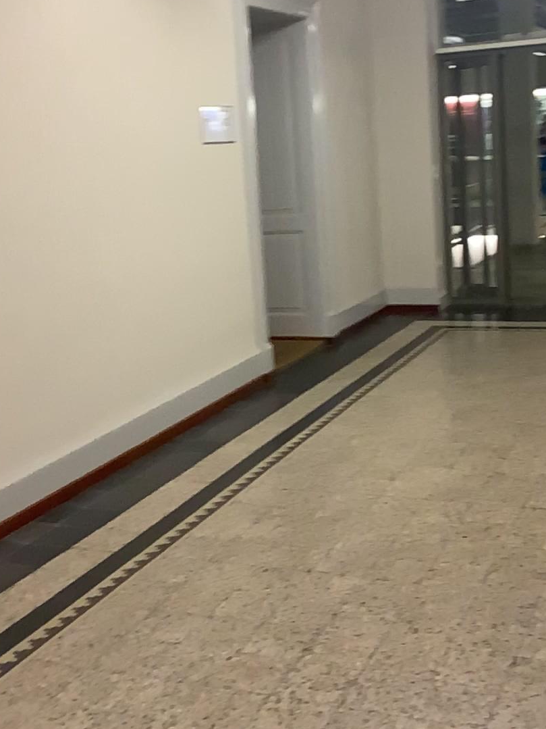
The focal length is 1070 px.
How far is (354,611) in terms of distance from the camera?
353 centimetres

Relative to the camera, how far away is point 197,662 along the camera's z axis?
3.28 m

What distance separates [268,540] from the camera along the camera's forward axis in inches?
164

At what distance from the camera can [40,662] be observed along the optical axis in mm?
3337

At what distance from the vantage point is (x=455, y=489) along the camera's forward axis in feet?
15.0

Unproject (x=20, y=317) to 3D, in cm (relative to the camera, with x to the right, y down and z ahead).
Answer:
(-106, -20, 454)

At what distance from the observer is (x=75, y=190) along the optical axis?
4.85 meters

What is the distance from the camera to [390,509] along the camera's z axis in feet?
14.4

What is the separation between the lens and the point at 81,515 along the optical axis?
15.0 ft

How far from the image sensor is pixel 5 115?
439 cm
